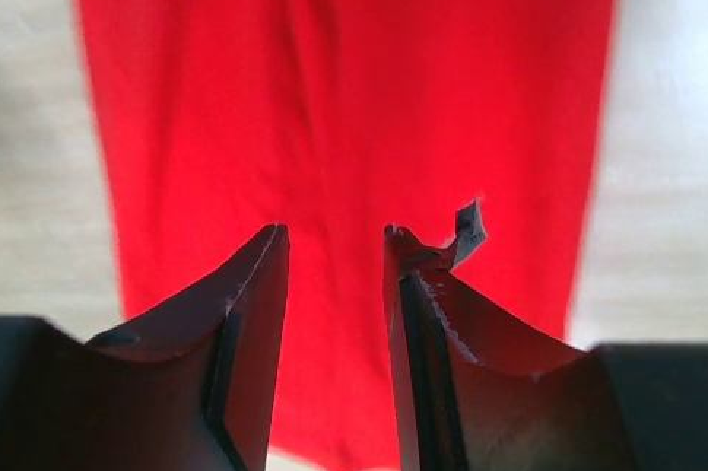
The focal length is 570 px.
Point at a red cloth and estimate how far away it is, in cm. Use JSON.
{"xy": [342, 43], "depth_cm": 22.0}
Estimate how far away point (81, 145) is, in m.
0.28
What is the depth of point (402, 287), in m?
0.12
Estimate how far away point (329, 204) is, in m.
0.26
